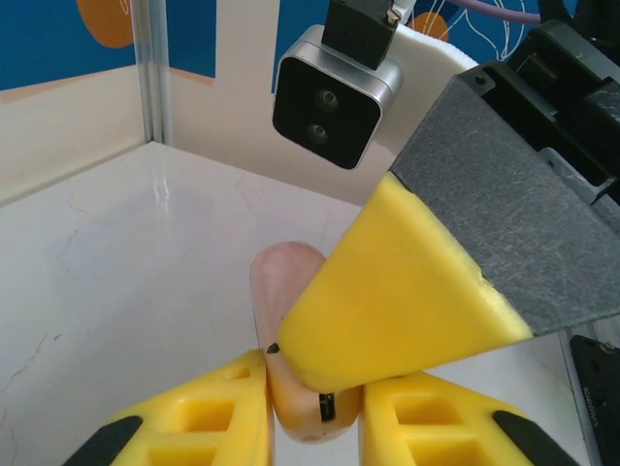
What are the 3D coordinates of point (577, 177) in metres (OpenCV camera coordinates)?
(0.062, -0.013, 0.087)

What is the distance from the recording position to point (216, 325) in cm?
39.1

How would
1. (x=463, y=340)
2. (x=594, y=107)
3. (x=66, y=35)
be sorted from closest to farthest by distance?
(x=463, y=340)
(x=594, y=107)
(x=66, y=35)

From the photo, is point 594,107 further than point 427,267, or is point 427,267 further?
point 594,107

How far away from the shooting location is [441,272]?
6.2 cm

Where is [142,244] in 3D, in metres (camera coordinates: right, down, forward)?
(-0.211, 0.014, 0.479)

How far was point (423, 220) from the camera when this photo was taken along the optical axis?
6.3 centimetres

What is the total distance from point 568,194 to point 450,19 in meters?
0.553

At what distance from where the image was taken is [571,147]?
89mm

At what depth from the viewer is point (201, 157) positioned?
2.300 ft

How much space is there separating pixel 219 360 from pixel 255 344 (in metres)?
0.038

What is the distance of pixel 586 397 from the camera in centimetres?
38.0

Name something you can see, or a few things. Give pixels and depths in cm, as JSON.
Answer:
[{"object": "table", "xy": [108, 263], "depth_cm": 44.0}, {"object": "pink case", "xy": [283, 282], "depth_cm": 9.0}]

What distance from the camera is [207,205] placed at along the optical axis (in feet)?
1.877

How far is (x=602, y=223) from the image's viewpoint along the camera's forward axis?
0.229 feet

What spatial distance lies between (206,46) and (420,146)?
69.9 centimetres

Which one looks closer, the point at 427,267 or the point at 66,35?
the point at 427,267

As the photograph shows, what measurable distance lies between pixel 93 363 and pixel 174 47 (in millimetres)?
574
